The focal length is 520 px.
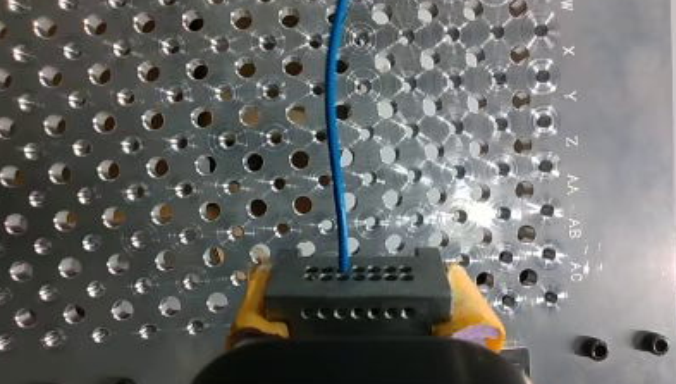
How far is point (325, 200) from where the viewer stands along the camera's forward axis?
0.747ft

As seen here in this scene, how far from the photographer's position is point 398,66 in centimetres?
22.9

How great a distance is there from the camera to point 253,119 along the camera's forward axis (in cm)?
22.7

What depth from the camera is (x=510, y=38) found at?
23.1cm

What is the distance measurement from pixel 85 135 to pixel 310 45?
0.102 metres

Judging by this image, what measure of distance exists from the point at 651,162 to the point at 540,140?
5.3cm

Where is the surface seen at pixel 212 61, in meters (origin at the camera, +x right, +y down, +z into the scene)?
(-0.053, -0.055, 0.224)

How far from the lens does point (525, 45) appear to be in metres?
0.232

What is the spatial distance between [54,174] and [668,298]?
0.281 m

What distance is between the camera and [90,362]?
0.734 feet

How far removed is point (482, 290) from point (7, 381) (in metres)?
0.211

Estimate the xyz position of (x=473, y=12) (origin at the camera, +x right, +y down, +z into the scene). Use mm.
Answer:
(60, -78, 230)

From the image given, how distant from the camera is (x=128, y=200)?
22.3 cm

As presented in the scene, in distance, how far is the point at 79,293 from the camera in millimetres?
223

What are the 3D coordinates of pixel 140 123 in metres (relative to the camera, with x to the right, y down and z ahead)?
(-0.083, -0.029, 0.223)

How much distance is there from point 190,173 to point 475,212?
5.00 inches

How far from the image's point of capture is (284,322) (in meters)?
0.119

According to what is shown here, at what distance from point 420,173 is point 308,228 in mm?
55
